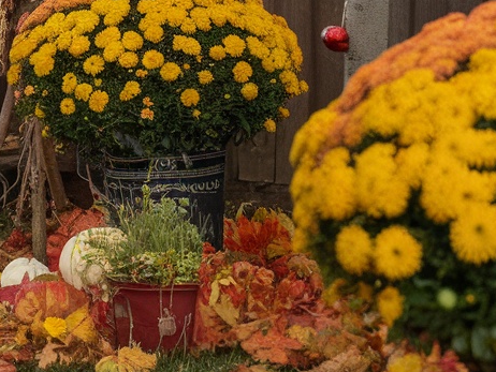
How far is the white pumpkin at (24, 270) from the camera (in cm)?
487.5
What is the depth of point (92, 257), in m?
4.51
